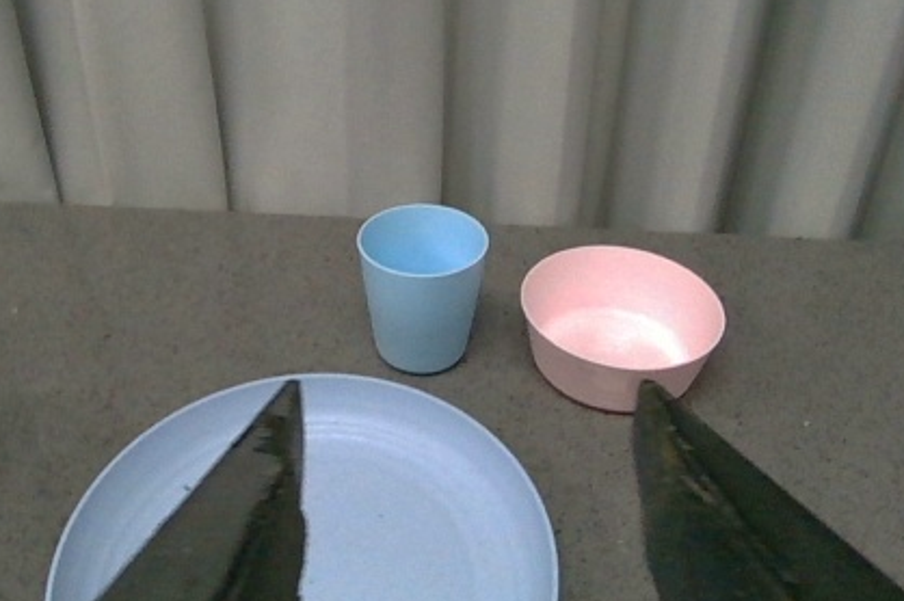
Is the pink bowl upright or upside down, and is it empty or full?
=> Upright and empty
Starting from the current fingertip position, how should the arm move in the gripper frame to reach the blue plate at (383,511)? Reply in plain English.
=> It's 0.8 cm left, 27.9 cm down and 22.3 cm forward.
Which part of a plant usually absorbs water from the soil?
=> The roots
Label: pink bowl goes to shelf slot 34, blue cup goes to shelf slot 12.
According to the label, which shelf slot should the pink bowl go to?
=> The pink bowl should go to shelf slot 34.
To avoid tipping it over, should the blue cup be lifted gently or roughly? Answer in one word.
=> Gently
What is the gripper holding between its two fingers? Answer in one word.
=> Nothing
